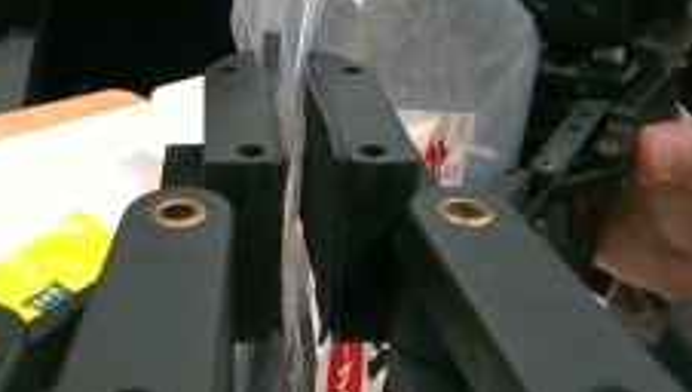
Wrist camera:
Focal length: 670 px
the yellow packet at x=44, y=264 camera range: 15.9 inches
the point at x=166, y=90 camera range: 20.1 inches
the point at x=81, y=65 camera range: 60.0 inches
